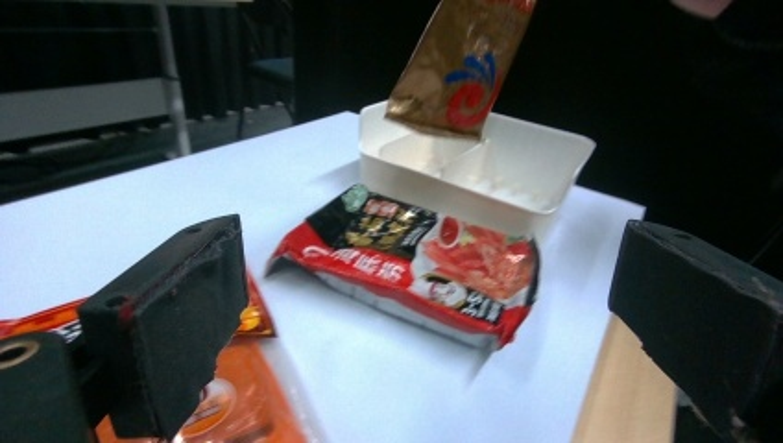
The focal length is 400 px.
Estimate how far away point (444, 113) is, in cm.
35.1
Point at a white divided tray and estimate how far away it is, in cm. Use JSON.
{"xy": [495, 179], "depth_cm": 50.9}
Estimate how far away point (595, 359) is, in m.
0.292
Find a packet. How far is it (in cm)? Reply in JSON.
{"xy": [433, 268], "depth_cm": 31.6}
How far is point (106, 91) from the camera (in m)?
1.516
